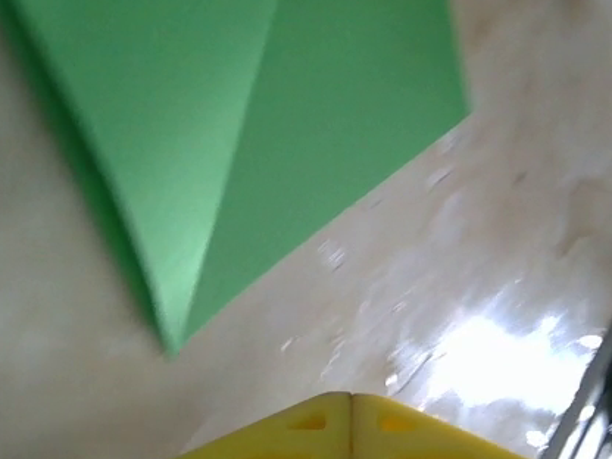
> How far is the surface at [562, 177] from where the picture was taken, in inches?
About 7.8in
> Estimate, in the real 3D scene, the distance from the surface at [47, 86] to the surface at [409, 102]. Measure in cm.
About 7.9cm
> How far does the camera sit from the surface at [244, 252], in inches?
About 4.1in
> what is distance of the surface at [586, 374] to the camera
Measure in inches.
About 9.7in
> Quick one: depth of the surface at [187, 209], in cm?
About 9.5cm
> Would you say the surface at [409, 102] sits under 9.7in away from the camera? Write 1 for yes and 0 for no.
1
